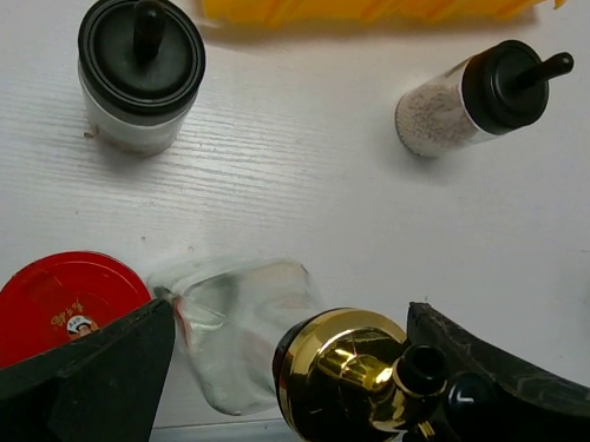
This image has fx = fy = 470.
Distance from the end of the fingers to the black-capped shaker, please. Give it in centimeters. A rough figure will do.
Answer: 16
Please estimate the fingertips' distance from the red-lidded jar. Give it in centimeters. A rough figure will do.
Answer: 11
